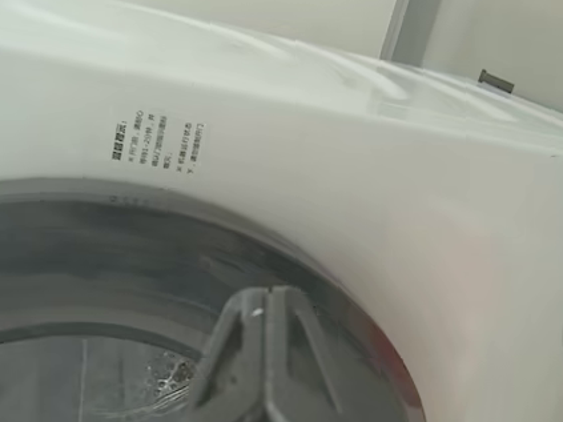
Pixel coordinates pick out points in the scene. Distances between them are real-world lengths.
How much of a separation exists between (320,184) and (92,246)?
0.471ft

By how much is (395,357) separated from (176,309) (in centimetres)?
15.5

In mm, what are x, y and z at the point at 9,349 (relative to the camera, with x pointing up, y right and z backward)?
(-87, -172, -412)

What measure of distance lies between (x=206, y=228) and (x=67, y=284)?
0.288 feet

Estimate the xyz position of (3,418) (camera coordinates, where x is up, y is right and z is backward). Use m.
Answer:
(-0.142, -0.192, -0.443)

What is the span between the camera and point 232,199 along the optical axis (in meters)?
0.407

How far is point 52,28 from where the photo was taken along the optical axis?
40.8cm

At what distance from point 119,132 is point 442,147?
20.2cm

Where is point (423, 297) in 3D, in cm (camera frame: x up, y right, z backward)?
(-6.1, 10.0, -46.0)

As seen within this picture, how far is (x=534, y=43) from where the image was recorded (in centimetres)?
85.8

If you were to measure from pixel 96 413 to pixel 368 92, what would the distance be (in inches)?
11.97

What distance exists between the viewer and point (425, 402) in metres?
0.487

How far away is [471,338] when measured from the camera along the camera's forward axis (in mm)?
480

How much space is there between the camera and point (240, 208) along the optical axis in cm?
41.1

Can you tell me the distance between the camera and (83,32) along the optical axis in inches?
16.79

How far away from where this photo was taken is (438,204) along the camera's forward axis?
1.451ft

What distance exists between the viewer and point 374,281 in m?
0.446

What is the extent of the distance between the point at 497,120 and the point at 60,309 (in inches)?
13.98
